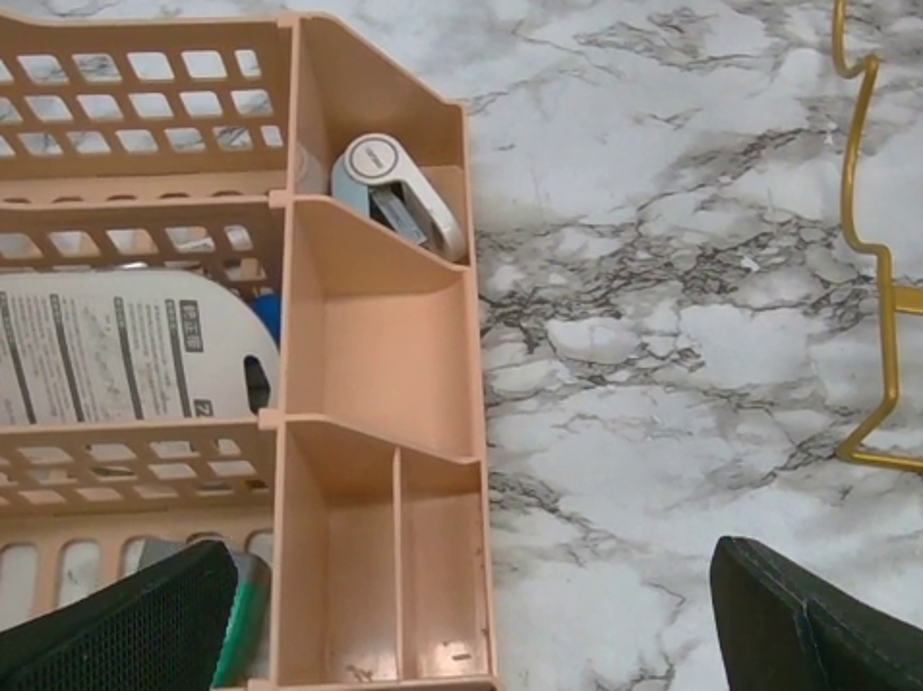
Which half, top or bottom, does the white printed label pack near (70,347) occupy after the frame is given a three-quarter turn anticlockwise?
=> top
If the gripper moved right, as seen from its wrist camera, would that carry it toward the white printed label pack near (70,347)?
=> no
